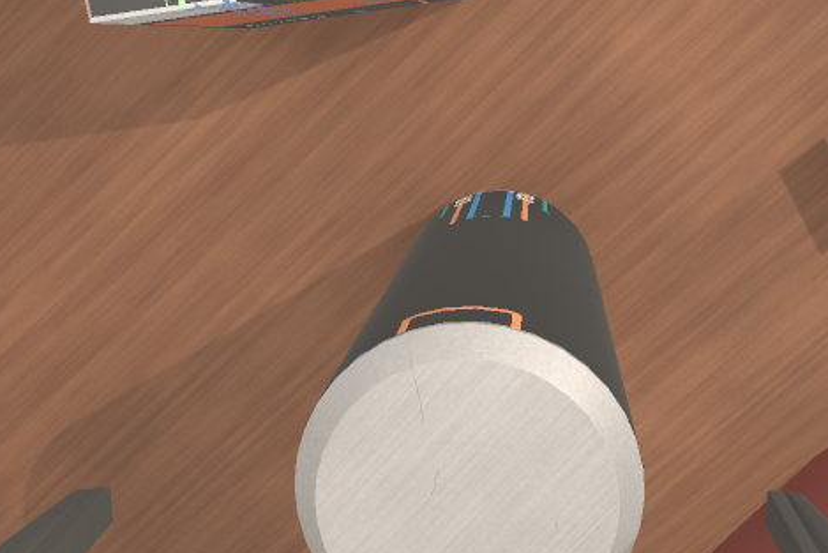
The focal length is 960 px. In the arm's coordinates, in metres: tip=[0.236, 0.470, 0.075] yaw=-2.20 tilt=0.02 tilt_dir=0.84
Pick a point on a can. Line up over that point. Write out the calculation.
Can: pixel (477, 437)
Where the gripper would land: (445, 479)
Gap right in the image: about 0.004 m
Gap up in the image: about 0.006 m
Image right, in the arm's axes = (cos(yaw), sin(yaw)) = (cos(-2.20), sin(-2.20)) = (-0.589, -0.808)
Image up, in the arm's axes = (-sin(yaw), cos(yaw)) = (0.808, -0.589)
Move = gap right * image right + gap up * image up = 0.004 * (-0.589, -0.808) + 0.006 * (0.808, -0.589) = (0.002, -0.007) m
Goal = tip + move = (0.236, 0.470) + (0.002, -0.007) = (0.238, 0.463) m
Distance to move = sqrt(0.002^2 + (-0.007)^2) = 0.007 m
Already lined up (within 0.02 m)? 0.007 < 0.02, so yes
